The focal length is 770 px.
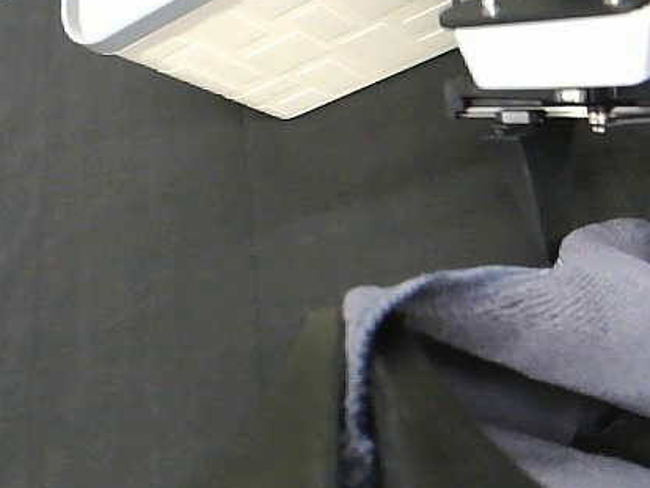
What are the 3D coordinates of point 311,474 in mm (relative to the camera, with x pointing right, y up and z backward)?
(-1, -22, -76)

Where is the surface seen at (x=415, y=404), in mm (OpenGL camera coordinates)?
(10, -18, -90)

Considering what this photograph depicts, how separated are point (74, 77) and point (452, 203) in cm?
53.4

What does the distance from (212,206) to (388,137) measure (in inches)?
7.60

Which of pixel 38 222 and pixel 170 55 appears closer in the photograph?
pixel 170 55

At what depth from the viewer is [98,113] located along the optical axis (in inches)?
33.76

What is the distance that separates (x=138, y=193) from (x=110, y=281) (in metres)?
0.09

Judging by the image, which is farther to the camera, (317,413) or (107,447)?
(107,447)

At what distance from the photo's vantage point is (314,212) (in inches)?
25.49

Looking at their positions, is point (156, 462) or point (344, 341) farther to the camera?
point (156, 462)

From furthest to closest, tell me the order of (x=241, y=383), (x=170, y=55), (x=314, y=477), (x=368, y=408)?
(x=241, y=383) > (x=170, y=55) > (x=368, y=408) > (x=314, y=477)

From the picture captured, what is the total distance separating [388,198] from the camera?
60.6cm

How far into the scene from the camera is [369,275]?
603 millimetres

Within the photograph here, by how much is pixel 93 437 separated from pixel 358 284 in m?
0.31

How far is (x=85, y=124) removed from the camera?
0.87 metres

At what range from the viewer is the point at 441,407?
89 mm

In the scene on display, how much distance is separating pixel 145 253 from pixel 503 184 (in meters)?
0.37

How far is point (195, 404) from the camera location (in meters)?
0.68

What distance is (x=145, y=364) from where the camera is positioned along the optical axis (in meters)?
0.73

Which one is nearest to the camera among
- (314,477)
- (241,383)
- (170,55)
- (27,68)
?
(314,477)

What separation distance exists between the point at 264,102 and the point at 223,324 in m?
0.19

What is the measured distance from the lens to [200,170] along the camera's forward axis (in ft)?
2.43

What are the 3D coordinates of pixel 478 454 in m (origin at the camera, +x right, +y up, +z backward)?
(0.015, -0.021, -0.080)
